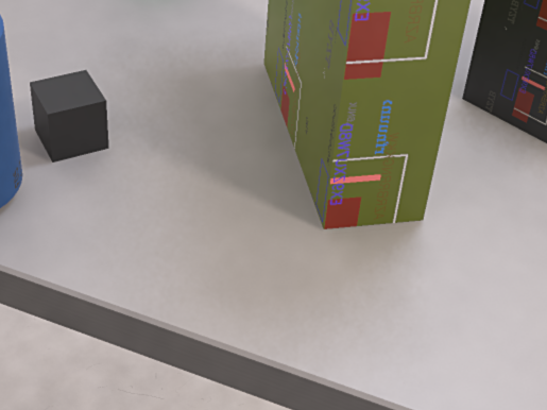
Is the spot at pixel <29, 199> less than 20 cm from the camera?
no
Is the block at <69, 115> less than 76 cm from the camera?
yes
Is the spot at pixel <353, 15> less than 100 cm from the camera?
yes
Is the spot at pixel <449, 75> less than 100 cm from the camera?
yes
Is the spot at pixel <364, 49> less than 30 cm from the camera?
no
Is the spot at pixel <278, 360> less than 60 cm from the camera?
yes
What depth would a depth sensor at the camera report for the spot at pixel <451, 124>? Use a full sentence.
From the viewpoint of this photo, the spot at pixel <451, 124> is 60.7 cm away.
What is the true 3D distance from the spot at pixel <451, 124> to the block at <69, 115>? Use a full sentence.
The spot at pixel <451, 124> and the block at <69, 115> are 23.7 cm apart.
